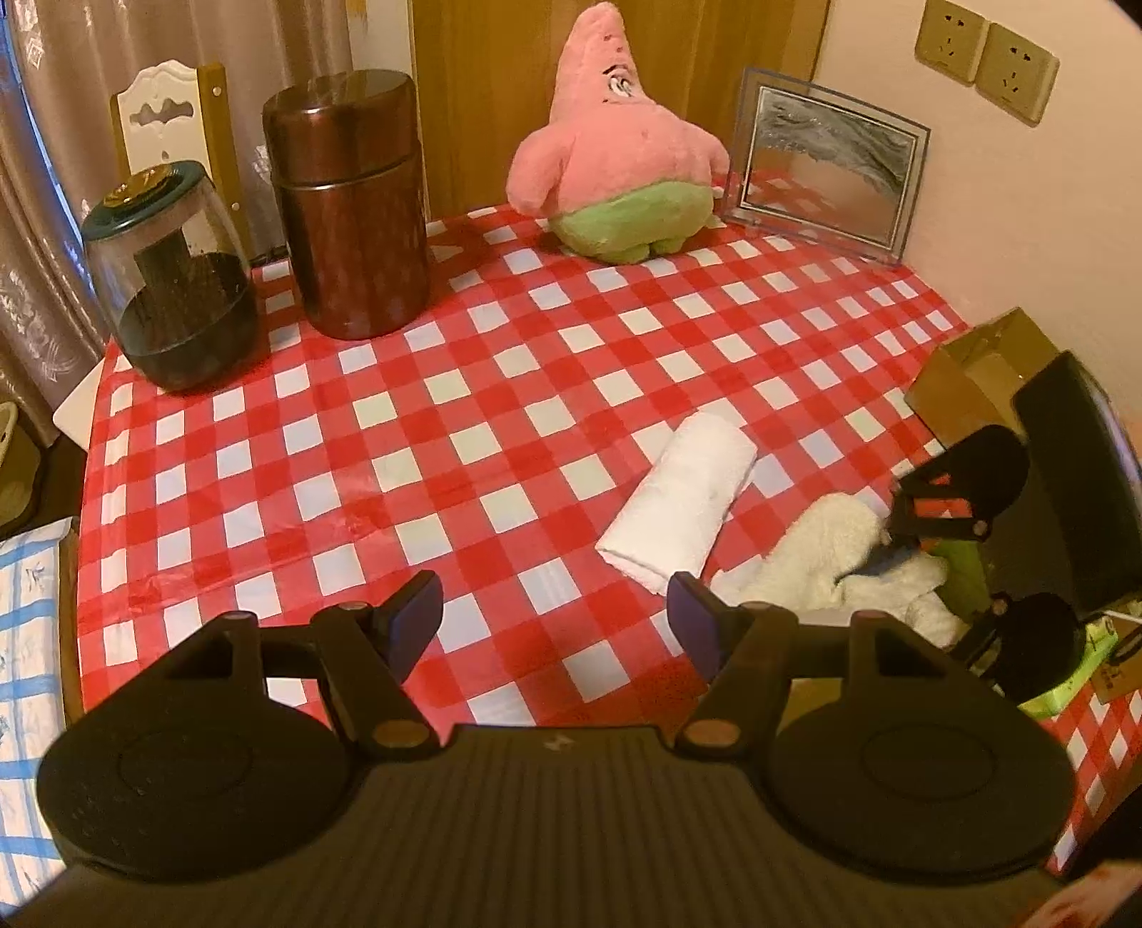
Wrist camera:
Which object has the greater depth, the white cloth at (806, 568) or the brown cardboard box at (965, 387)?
The brown cardboard box
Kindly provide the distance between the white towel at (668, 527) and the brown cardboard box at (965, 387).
0.266 metres
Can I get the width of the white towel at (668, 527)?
0.054 metres
